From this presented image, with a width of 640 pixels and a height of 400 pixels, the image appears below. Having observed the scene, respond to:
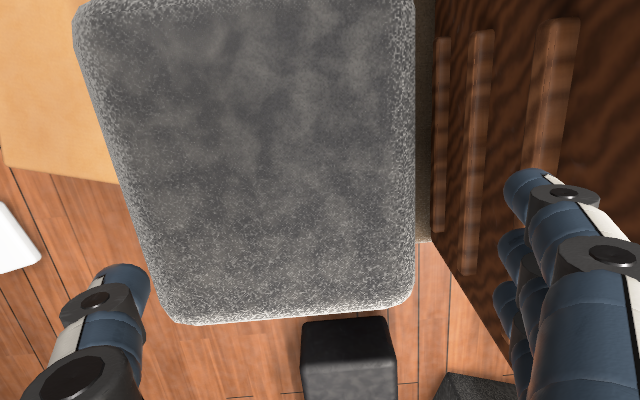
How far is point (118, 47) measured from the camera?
1.468ft

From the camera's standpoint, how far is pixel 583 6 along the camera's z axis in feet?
0.933

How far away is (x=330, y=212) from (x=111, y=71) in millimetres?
353

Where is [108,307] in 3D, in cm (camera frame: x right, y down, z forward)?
(-6.4, 3.2, 10.6)

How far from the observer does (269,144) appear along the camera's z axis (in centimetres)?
49.7

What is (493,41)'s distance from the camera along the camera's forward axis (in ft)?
1.413

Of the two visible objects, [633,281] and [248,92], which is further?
[248,92]

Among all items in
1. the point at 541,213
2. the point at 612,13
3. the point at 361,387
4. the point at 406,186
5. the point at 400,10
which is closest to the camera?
the point at 541,213

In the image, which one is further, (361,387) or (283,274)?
(361,387)

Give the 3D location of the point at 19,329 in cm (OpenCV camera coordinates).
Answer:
(-128.4, 55.3, 149.9)

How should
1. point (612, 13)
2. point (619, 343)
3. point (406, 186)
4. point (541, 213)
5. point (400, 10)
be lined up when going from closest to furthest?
point (619, 343) → point (541, 213) → point (612, 13) → point (400, 10) → point (406, 186)

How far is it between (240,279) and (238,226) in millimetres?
98

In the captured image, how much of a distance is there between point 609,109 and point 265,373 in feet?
5.458

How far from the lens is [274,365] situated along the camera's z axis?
1.591m

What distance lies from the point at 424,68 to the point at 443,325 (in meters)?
1.196

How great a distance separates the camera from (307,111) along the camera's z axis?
480 millimetres

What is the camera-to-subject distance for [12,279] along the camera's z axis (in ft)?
4.605

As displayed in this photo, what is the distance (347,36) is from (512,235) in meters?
0.390

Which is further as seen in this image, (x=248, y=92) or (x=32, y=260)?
(x=32, y=260)

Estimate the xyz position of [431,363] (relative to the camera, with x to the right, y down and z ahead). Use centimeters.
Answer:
(50.7, 74.4, 159.6)

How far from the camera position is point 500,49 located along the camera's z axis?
418 millimetres

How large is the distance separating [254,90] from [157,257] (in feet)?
1.032

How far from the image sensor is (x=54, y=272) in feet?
4.570
